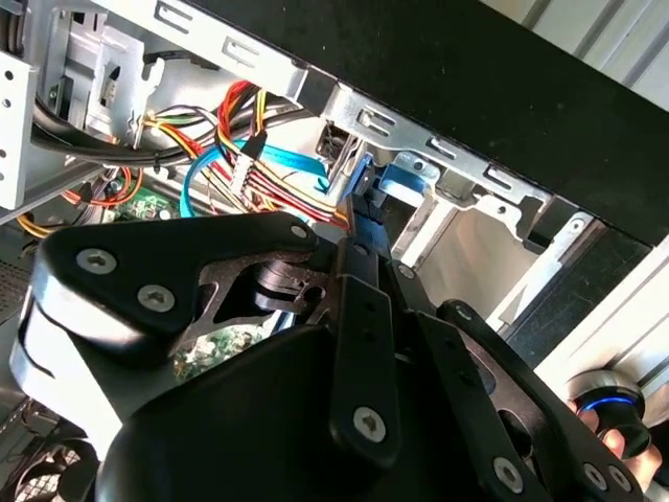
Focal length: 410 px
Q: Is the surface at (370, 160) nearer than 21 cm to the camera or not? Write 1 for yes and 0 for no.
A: 1
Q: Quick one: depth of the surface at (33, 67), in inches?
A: 5.6 in.
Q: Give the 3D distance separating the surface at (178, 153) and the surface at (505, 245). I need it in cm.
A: 20.6 cm.
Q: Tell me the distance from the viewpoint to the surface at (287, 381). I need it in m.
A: 0.074 m.
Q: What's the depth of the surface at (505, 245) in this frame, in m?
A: 0.212 m.
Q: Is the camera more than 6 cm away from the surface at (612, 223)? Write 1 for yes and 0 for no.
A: 1
